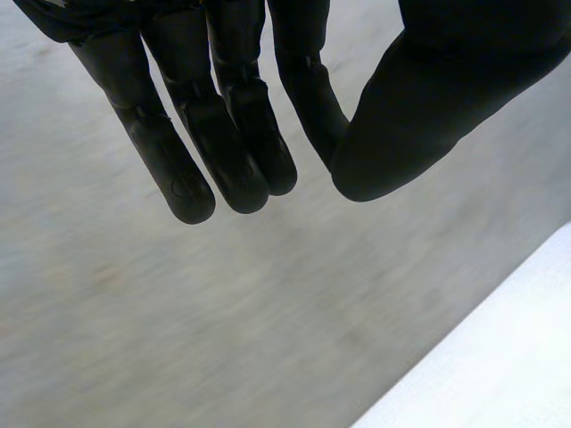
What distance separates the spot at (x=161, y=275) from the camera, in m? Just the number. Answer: 0.533
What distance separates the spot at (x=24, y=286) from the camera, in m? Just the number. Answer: 0.476
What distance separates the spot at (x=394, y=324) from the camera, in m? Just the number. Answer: 0.635
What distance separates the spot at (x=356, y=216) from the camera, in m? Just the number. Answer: 0.661
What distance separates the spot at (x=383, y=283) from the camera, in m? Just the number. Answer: 0.646
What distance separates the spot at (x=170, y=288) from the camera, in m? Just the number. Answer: 0.533
